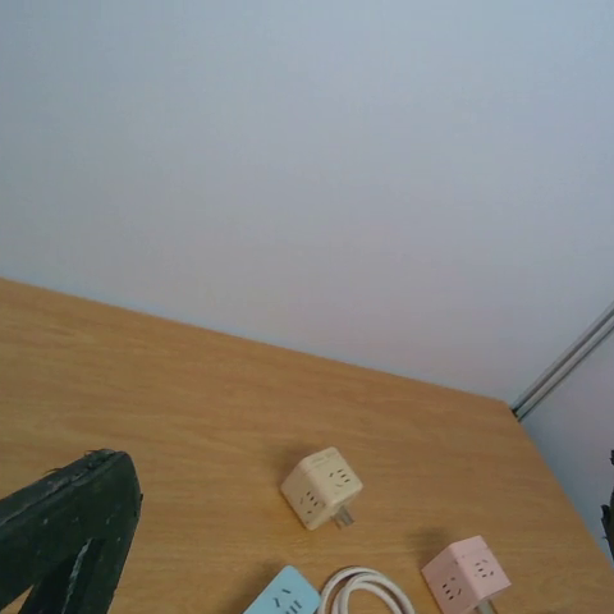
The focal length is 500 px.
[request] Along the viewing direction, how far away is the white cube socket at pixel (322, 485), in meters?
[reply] 0.505 metres, roughly.
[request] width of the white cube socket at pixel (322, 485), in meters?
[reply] 0.071 metres, roughly.
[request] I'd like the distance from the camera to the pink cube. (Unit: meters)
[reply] Depth: 0.515 metres.
